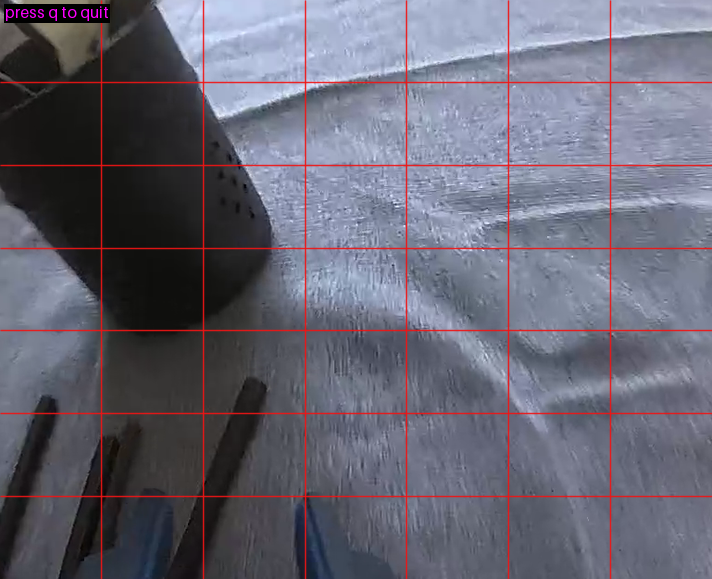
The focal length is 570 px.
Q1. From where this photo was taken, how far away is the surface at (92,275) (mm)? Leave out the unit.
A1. 175

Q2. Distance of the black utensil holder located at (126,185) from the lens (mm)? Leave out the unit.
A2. 151

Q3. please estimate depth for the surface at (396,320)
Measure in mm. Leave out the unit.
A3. 176

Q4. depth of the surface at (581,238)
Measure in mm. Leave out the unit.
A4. 180

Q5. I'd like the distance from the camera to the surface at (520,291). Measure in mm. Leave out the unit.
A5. 173

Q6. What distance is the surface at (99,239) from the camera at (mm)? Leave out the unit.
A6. 161

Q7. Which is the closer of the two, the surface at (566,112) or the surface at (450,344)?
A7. surface at (450,344)

